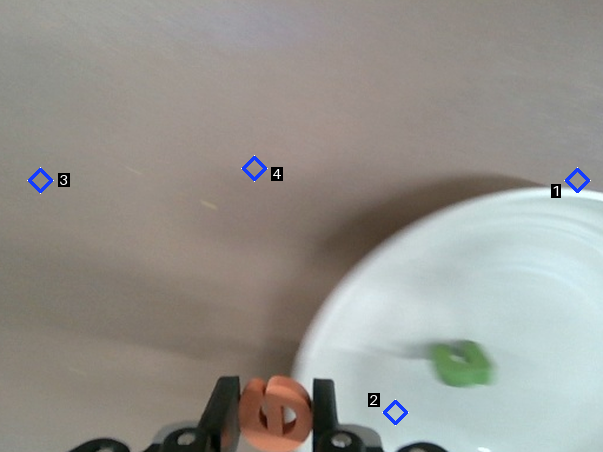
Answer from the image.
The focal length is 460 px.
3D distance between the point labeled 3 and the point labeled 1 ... 23.0 centimeters
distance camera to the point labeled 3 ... 19.1 centimeters
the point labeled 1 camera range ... 19.7 centimeters
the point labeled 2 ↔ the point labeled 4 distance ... 13.5 centimeters
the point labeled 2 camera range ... 21.8 centimeters
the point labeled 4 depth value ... 19.3 centimeters
